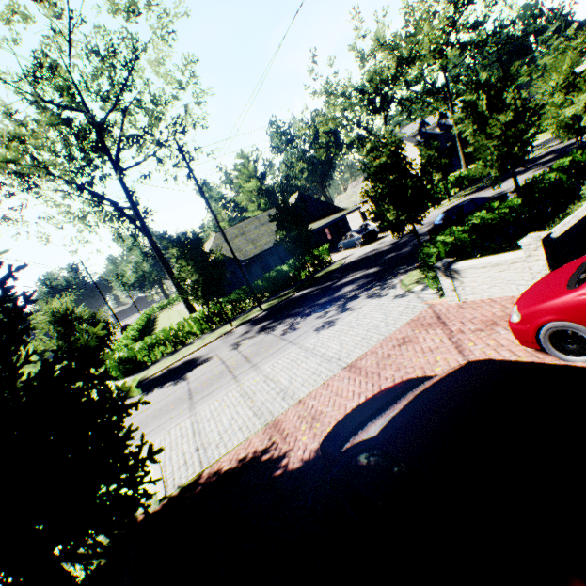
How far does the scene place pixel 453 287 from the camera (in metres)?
8.97

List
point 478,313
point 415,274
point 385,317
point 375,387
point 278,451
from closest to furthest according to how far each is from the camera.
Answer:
point 278,451
point 375,387
point 478,313
point 385,317
point 415,274

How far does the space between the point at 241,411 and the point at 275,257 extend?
27.5 meters

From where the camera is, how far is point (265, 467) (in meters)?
5.99

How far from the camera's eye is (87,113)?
60.5 ft

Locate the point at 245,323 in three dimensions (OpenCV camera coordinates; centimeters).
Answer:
(-323, 205, 2030)

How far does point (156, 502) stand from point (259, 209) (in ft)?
227

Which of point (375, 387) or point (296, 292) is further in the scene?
point (296, 292)

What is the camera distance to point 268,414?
8323 mm

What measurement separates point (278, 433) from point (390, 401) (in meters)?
4.09

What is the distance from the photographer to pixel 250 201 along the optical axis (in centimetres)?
7284

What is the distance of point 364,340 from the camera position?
9935mm

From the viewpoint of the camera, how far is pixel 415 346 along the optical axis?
7728mm

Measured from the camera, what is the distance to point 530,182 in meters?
12.5

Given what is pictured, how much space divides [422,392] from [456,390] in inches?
14.3

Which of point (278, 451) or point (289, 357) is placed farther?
point (289, 357)

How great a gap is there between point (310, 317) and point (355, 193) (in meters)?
35.5

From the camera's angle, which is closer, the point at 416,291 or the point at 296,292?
the point at 416,291

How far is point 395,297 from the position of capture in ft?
39.9

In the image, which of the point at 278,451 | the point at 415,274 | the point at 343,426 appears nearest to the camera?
the point at 343,426

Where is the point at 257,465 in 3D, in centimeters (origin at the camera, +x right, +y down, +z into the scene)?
(-74, 360, 625)

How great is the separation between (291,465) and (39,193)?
25432mm

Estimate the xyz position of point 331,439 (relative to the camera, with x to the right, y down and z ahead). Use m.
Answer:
(0.50, 1.91, 3.88)
